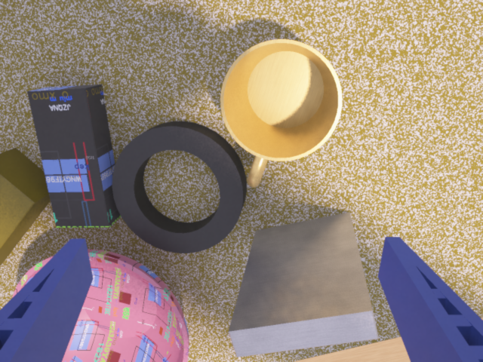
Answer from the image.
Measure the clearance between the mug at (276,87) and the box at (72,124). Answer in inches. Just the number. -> 4.7
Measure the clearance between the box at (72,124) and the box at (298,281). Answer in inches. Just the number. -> 5.0
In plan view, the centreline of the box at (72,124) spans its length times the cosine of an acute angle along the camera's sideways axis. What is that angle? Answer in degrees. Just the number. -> 86
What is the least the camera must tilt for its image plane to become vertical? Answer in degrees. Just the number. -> 70
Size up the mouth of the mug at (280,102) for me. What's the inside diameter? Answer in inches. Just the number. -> 3.0
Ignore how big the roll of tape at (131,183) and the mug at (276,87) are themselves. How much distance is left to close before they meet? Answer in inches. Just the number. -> 0.5
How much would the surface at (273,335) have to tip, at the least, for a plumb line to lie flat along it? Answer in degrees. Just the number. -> 90
